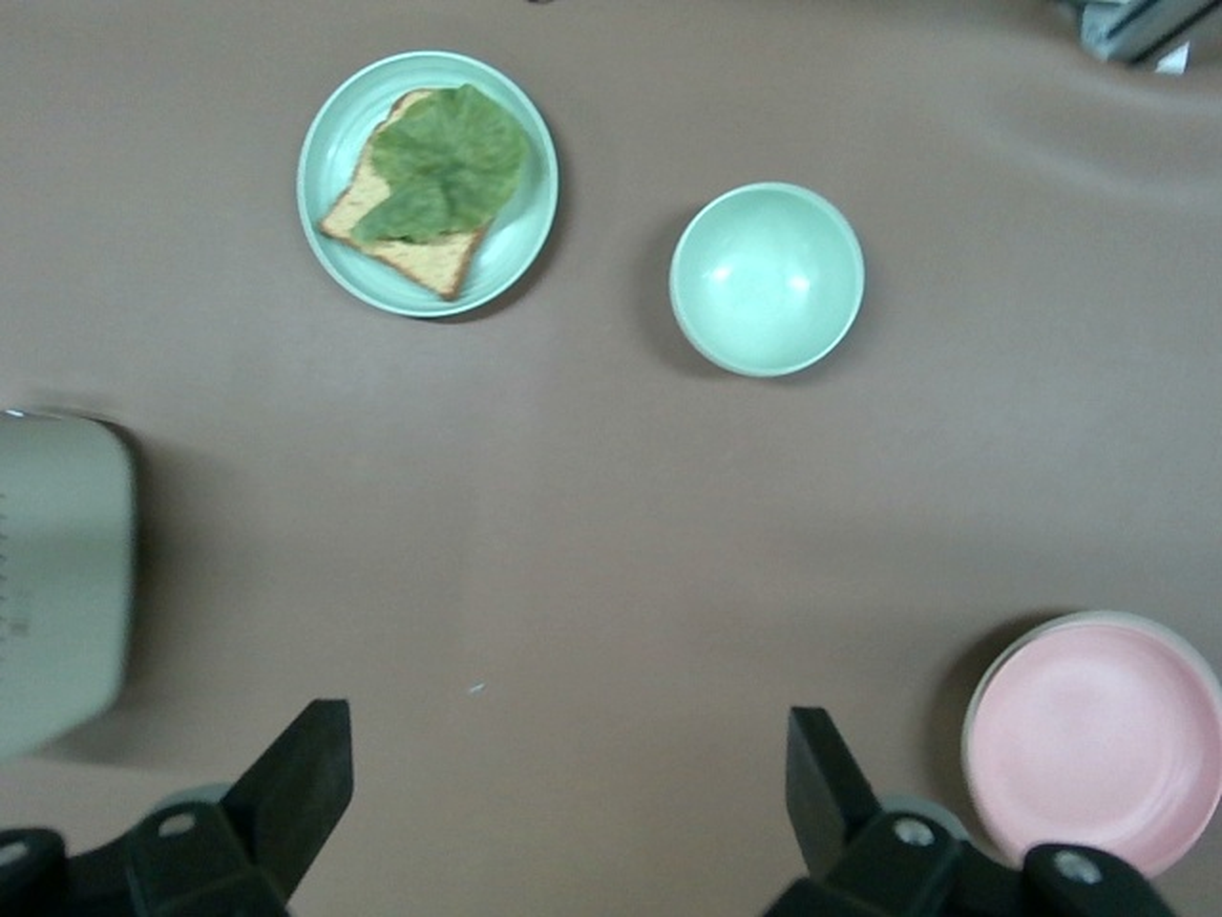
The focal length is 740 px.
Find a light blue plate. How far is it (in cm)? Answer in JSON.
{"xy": [358, 106], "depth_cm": 57.1}
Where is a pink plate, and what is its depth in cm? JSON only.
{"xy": [1093, 734], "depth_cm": 56.5}
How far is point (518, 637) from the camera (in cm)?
59.9
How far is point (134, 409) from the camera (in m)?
0.60
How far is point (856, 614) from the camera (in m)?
0.59
